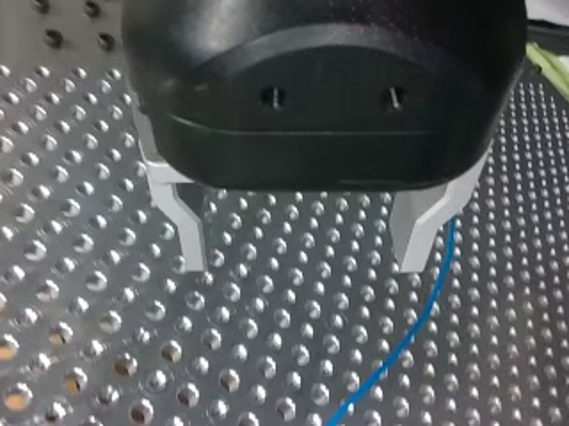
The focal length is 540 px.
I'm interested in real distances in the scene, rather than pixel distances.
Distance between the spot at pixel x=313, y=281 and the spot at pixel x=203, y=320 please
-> 3 in.
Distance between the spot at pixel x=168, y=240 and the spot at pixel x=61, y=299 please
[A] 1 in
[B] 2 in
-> [B]
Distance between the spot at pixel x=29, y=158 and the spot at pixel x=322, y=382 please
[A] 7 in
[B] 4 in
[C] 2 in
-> [A]
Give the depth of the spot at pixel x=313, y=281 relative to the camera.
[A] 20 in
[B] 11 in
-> [B]
